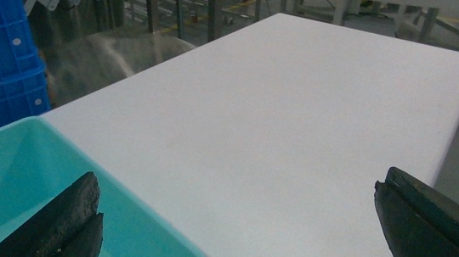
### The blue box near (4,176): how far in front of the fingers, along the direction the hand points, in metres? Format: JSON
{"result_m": 0.184}

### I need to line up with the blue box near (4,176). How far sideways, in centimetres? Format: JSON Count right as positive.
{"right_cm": -21.2}

